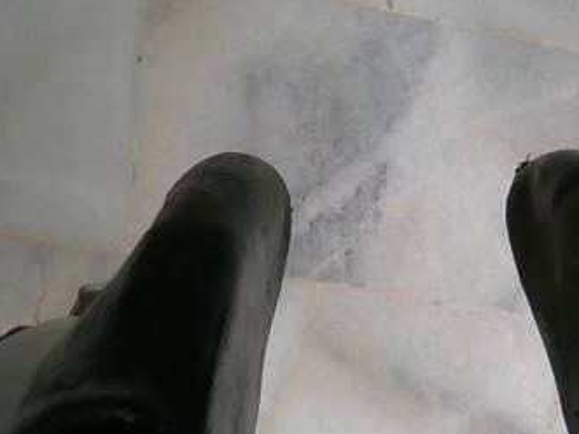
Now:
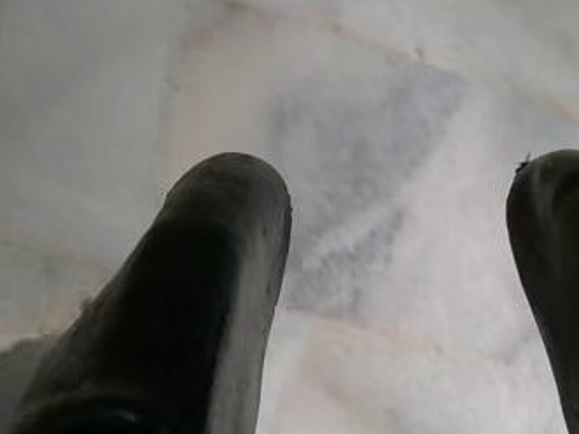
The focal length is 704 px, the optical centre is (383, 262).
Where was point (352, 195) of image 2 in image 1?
[334, 154]
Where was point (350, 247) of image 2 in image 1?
[337, 207]
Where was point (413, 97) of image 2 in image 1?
[385, 48]
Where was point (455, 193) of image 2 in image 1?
[438, 142]
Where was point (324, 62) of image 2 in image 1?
[291, 22]
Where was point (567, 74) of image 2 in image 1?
[541, 9]
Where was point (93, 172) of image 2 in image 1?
[72, 156]
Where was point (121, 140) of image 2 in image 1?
[96, 122]
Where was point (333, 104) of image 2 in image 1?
[305, 63]
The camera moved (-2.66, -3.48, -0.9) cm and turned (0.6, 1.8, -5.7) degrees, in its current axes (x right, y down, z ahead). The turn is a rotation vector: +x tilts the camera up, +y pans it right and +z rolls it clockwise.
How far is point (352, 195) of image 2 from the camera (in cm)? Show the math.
Same point in image 1: (334, 154)
Lens distortion: small
Without the rotation = (334, 154) rotated by (-0.6, -1.8, 5.7) degrees = (322, 156)
Shift in y = 156 - 195 = -39 px
Pixels from centre = 156 - 262 = -106 px
Depth = (focal length * move down - pixels from centre * move ahead) / shift = (704 * (-3.48) - (-106) * (-0.9)) / (-39) = (-2449.92 - 95.4) / (-39) = -2545.32 / (-39) = 65.3 cm
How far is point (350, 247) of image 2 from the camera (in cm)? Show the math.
Same point in image 1: (337, 207)
Lens distortion: small
Without the rotation = (337, 207) rotated by (-0.6, -1.8, 5.7) degrees = (320, 209)
Shift in y = 209 - 247 = -38 px
Pixels from centre = 209 - 262 = -53 px
Depth = (focal length * move down - pixels from centre * move ahead) / shift = (704 * (-3.48) - (-53) * (-0.9)) / (-38) = (-2449.92 - 47.7) / (-38) = -2497.62 / (-38) = 65.7 cm
